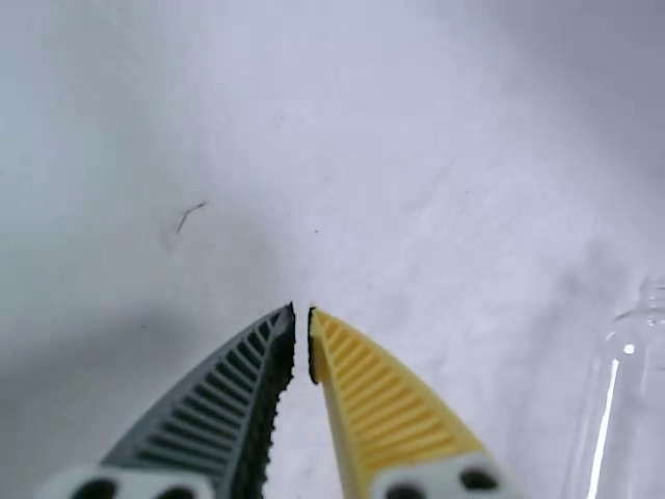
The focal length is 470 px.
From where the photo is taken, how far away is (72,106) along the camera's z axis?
0.173m

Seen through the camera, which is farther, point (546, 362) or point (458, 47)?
point (458, 47)

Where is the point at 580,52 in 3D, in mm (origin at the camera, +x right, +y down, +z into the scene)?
(126, -102, 241)

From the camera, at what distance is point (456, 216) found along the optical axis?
0.192 metres

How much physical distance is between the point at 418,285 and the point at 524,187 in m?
0.070

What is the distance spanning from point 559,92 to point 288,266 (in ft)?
0.529

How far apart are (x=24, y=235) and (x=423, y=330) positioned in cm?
14.0

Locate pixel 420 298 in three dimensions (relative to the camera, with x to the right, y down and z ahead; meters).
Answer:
(0.033, 0.018, 0.177)

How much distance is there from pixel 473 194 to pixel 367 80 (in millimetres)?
68

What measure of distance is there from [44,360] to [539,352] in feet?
0.562

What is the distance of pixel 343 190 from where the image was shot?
185 mm

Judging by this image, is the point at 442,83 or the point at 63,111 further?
the point at 442,83

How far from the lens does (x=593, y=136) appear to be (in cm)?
22.3

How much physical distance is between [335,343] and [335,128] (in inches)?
4.24

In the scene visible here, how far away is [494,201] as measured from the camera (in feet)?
0.652

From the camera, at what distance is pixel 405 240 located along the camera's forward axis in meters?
0.183

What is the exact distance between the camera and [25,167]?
0.531 ft

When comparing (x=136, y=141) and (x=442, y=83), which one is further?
(x=442, y=83)

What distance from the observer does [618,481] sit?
169 mm

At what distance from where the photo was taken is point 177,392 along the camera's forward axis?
0.095 m

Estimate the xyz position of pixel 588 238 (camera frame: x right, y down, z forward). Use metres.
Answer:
(0.109, -0.005, 0.202)
